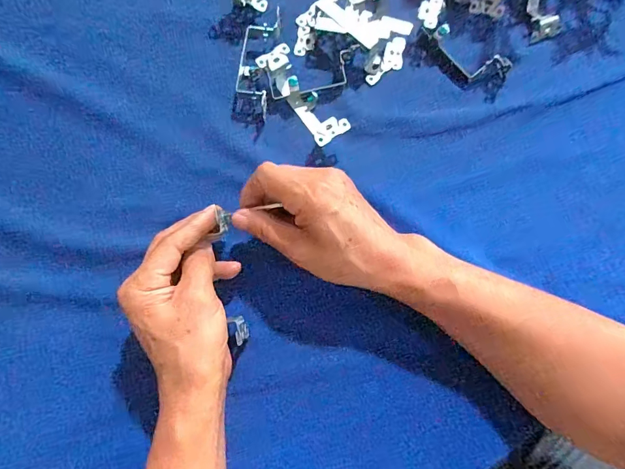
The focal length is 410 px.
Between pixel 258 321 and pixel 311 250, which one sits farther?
pixel 258 321

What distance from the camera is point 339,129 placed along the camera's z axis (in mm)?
362

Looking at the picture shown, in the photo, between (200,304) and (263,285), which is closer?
(200,304)

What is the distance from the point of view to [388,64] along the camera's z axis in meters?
0.410

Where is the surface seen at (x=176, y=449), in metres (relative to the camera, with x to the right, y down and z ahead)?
(-0.091, 0.143, 0.267)

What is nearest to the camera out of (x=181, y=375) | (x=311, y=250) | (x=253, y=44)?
(x=181, y=375)

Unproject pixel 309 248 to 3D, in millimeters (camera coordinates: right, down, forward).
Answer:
(-3, 10, 301)

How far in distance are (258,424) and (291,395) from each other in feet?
0.118

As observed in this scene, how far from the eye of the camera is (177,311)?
0.270 meters

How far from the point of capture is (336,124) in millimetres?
364

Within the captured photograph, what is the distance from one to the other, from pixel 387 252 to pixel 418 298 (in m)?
0.041

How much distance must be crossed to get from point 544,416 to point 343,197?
216mm

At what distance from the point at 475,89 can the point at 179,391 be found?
1.231 feet

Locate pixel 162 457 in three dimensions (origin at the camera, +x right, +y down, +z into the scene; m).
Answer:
(-0.099, 0.148, 0.267)

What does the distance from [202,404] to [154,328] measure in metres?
0.062

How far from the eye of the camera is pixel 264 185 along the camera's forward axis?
299mm

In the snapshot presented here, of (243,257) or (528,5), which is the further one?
(528,5)

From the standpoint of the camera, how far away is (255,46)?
40.9cm

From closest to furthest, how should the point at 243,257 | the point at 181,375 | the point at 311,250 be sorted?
the point at 181,375, the point at 311,250, the point at 243,257

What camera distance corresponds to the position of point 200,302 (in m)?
0.275

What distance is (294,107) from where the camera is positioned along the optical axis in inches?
15.69

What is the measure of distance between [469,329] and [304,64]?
0.286 m

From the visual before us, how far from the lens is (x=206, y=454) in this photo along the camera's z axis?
27.7 cm
